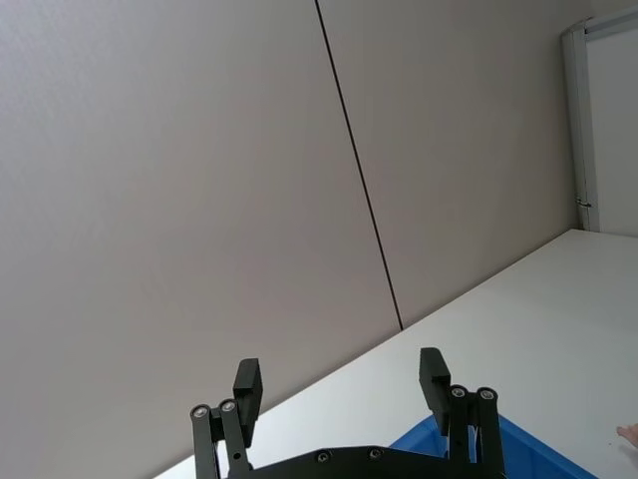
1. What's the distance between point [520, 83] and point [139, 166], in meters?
distance from point [520, 83] to point [139, 166] is roughly 0.592 m
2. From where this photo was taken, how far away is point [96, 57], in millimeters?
Point [96, 57] has a depth from the camera of 385 mm.
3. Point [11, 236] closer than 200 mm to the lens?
No.
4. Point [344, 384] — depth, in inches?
The distance from the camera to point [344, 384] is 20.5 in.
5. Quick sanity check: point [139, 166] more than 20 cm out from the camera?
Yes.
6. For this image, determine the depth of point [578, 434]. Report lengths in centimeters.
The z-distance from the camera to point [578, 434] is 35.9 cm.
